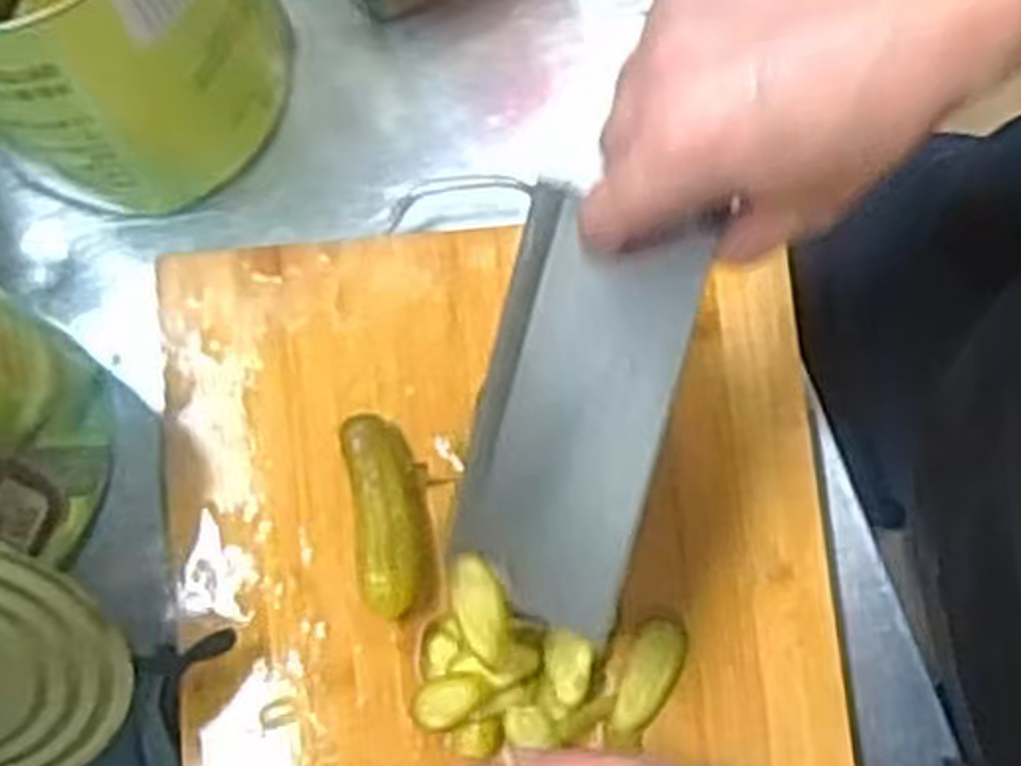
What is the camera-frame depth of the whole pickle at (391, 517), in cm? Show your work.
Opposite edges: (373, 413), (401, 622)
Actual size parallel to the image plane ≈ 9.6 cm
Apparent size = √((401 − 373)² + (622 − 413)²) = 211 px
Focal length ≈ 1360 px
Distance = focal length × actual size / apparent size = 1360 × 9.6 / 211 = 61.9 cm
